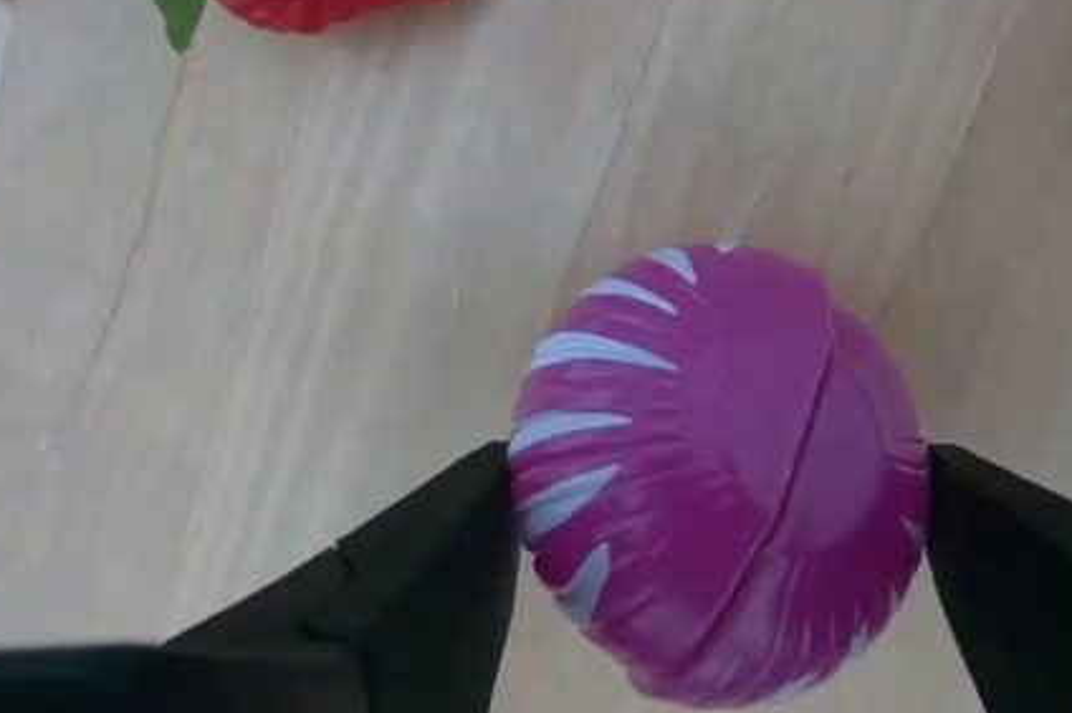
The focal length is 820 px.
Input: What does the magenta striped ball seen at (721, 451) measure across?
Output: 4.8 centimetres
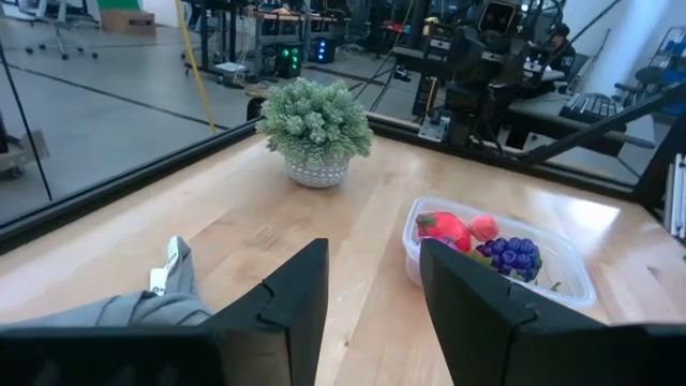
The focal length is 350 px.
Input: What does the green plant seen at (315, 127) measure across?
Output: 13.1 centimetres
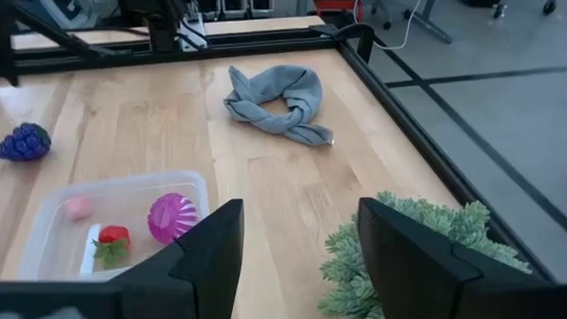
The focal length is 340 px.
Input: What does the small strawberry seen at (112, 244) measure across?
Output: 3.2 centimetres
